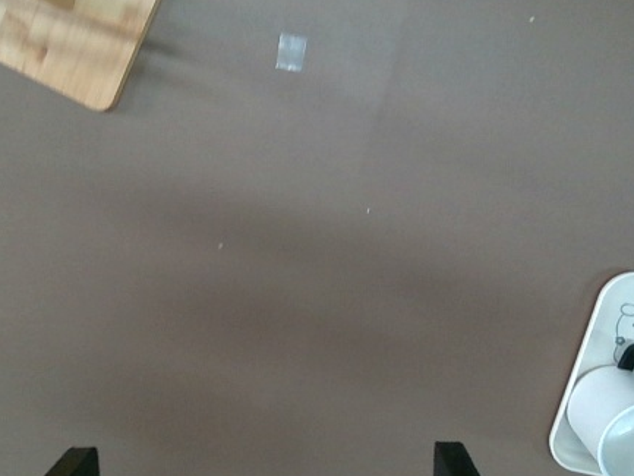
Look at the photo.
Operator: From the viewpoint of this shot, is pixel (296, 434) under 39 inches away?
Robot: Yep
Operator: Is the gap between the camera and pixel (271, 344) smaller than 10 inches?
Robot: Nope
Operator: Estimate the camera's range to pixel (258, 444). Report lengths in inches. Digits only.
Robot: 23.3
Operator: camera to pixel (378, 198) distance pls
Report lengths in inches. Digits only.
Robot: 21.2
Operator: Is pixel (82, 153) less than 39 inches away from where the picture was taken?
Robot: Yep
Operator: What distance is pixel (574, 308) from the camera at (inches)? Digits only.
Robot: 22.1
